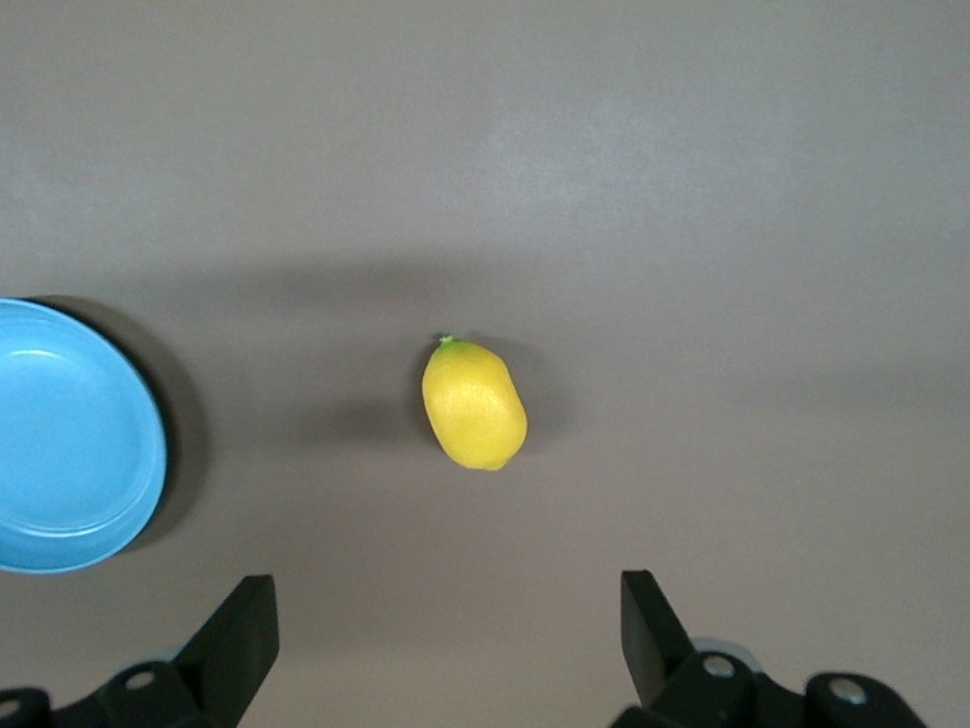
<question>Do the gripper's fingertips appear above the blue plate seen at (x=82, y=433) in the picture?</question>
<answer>no</answer>
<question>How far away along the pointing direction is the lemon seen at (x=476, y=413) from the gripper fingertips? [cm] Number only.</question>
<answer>19.8</answer>
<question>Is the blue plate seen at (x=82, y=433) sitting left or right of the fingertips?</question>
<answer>left</answer>
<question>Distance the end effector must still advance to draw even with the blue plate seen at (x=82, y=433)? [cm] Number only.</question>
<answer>25.3</answer>
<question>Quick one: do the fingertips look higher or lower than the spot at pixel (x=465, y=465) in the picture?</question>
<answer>lower</answer>
